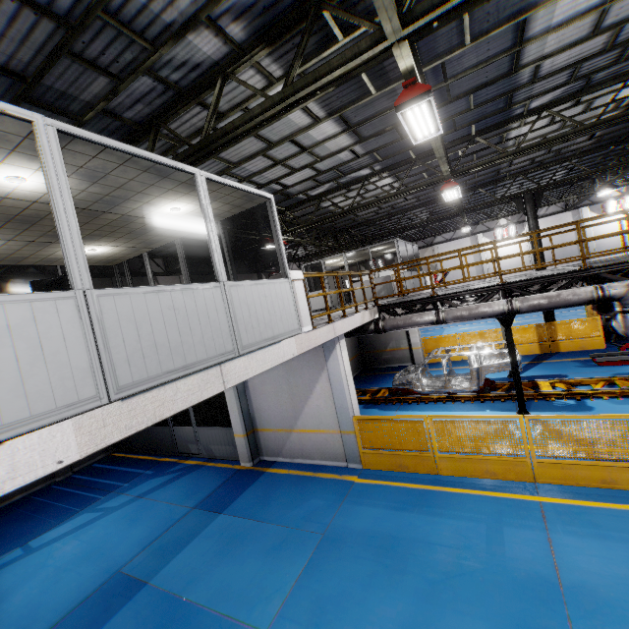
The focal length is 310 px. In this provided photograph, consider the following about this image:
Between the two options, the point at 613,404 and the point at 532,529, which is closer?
the point at 532,529

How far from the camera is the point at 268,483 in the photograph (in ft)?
29.5

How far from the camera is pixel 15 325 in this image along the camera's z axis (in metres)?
2.73

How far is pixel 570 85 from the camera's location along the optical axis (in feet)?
28.2

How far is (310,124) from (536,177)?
1648cm

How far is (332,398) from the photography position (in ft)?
29.3

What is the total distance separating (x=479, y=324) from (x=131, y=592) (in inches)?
1098

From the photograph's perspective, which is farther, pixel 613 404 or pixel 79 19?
pixel 613 404

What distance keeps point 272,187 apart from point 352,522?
34.3 ft

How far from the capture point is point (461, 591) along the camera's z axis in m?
4.83

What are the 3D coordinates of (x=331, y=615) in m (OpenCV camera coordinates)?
(0.27, 4.66, 4.86)

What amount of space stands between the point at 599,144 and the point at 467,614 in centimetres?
1897

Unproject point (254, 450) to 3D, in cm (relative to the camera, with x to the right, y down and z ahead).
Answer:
(-199, 448, 1035)

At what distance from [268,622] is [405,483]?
13.5 ft

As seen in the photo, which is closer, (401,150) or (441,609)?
(441,609)

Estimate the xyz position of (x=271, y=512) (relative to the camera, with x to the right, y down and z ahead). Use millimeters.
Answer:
(-1041, 4821, 7656)

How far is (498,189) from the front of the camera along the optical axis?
18.9 meters

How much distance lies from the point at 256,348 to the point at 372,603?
4.41 m

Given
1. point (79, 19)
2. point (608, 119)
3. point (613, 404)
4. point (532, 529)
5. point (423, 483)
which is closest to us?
point (79, 19)

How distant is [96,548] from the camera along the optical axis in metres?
7.65

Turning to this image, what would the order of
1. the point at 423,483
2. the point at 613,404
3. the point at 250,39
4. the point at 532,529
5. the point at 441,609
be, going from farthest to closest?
the point at 613,404, the point at 423,483, the point at 532,529, the point at 250,39, the point at 441,609

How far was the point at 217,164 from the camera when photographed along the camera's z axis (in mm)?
8945

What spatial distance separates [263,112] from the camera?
206 inches
